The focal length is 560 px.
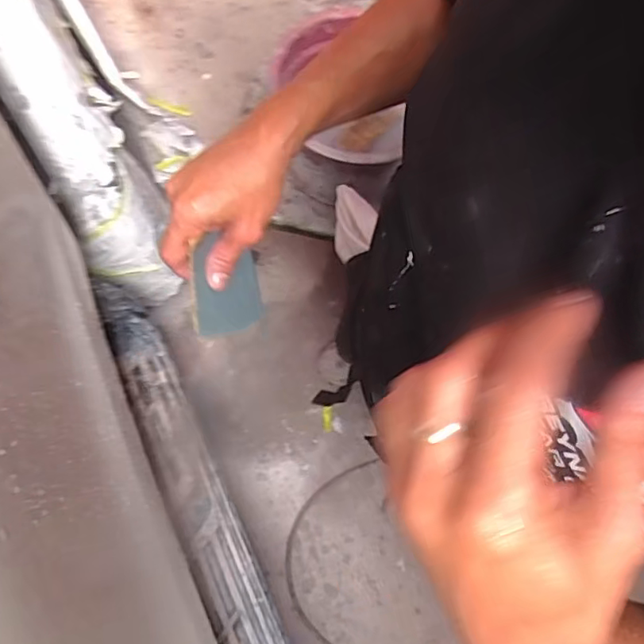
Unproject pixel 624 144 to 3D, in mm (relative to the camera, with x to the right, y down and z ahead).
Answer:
(110, -64, 202)

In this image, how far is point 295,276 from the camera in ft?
4.670

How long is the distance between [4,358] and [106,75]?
3.031ft

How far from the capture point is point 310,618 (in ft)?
4.178

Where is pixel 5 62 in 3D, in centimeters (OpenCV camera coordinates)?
(-43.3, -35.5, 76.0)

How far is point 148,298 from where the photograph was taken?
1.276 metres

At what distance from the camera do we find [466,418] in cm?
18.8

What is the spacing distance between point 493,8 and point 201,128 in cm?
143.6

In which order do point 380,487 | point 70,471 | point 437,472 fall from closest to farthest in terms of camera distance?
point 437,472, point 70,471, point 380,487

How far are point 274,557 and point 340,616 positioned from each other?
0.653 ft

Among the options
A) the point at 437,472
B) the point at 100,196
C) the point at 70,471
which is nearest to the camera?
the point at 437,472

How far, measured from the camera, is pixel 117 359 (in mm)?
953

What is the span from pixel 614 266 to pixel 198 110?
1543mm

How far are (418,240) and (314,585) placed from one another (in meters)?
1.170

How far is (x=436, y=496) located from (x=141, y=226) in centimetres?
95.8

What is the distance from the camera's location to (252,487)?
135.4 cm

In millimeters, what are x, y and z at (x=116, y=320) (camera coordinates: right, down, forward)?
(-351, -3, 950)

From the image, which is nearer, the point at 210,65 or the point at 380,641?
the point at 380,641

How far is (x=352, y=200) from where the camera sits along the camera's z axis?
2.390 feet

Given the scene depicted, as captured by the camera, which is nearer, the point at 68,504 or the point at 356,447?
the point at 68,504

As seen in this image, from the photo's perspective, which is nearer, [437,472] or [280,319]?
[437,472]

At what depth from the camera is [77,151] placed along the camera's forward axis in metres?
0.857

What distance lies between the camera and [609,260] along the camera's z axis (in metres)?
0.216
